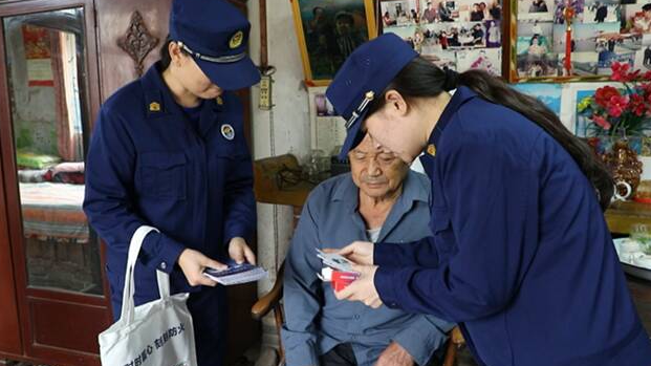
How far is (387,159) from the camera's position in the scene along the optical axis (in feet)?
5.90

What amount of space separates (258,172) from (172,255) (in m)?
1.13

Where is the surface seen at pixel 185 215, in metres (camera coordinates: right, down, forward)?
(-0.44, 0.10, 1.72)

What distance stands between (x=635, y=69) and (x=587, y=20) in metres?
0.29

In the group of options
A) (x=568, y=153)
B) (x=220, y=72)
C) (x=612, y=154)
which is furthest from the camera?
(x=612, y=154)

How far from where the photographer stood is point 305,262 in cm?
187

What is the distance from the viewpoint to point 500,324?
42.1 inches

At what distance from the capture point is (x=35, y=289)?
272 centimetres

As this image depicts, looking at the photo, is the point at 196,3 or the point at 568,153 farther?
the point at 196,3

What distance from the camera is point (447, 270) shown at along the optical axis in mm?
1053

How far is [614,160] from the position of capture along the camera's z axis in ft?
7.84

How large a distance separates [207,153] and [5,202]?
5.03ft

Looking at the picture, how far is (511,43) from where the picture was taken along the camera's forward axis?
2530mm

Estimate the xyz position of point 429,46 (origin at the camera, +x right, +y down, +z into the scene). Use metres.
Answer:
(0.50, -0.65, 2.66)

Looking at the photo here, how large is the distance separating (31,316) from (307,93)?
1.83 meters

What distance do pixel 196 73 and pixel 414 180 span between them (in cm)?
80

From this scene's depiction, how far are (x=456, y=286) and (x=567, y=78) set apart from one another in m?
1.83

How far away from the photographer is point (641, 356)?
1.08m

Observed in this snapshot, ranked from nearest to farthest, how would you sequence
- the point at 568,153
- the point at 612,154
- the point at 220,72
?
1. the point at 568,153
2. the point at 220,72
3. the point at 612,154

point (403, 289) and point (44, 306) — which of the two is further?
point (44, 306)

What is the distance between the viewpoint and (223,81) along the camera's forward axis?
1.52m

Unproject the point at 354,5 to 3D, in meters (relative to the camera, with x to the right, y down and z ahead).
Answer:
(0.14, -0.84, 2.63)

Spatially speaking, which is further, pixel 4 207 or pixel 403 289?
pixel 4 207
